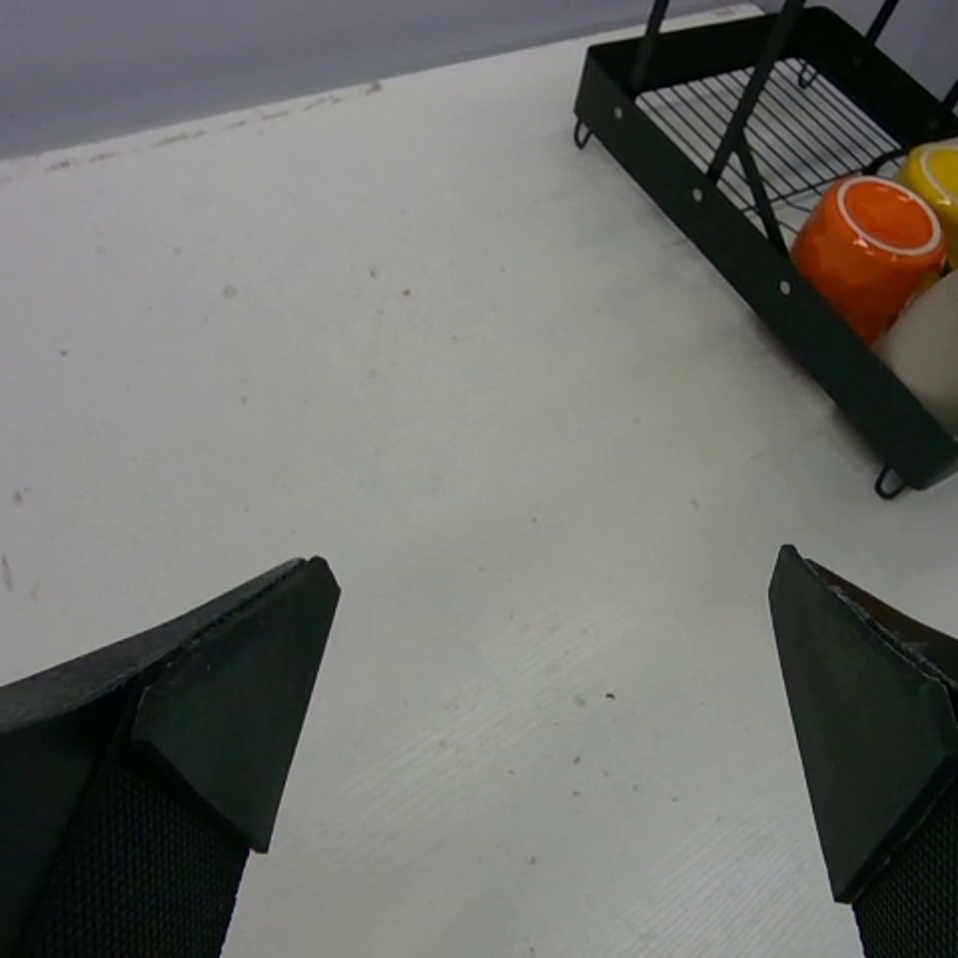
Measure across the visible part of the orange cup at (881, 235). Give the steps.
Physical size ≈ 8.8 cm
Endpoints: (822, 294), (920, 197)
Apparent size = sqrt((920 - 822)^2 + (294 - 197)^2) = 138 px
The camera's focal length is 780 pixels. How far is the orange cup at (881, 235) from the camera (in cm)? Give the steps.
Depth = focal length * physical size / apparent size = 780 * 8.8 / 138 = 49.7 cm
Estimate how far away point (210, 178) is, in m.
0.521
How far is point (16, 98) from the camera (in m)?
0.500
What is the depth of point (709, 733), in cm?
40.4
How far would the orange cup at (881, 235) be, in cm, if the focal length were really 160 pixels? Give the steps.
Depth = focal length * physical size / apparent size = 160 * 8.8 / 138 = 10.2 cm
